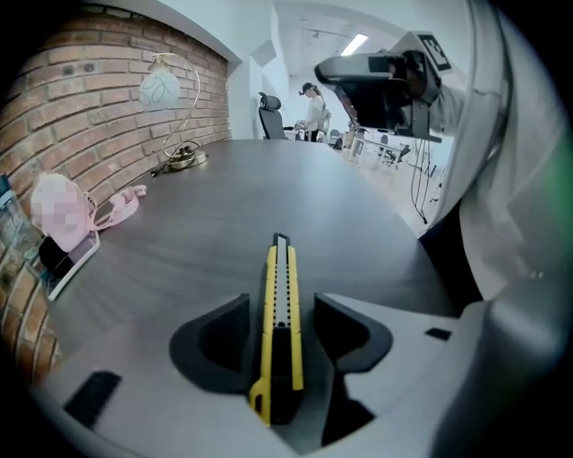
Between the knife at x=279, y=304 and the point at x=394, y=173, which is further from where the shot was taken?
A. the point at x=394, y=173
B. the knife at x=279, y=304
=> A.
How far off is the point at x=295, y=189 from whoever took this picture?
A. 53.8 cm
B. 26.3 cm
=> B.
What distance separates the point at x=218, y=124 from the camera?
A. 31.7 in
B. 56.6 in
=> A.
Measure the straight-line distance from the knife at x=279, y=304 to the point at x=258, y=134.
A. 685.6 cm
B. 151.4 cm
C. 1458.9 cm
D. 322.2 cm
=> B.
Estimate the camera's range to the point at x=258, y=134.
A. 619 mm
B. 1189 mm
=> B.
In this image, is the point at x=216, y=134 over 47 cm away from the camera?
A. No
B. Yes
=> B.
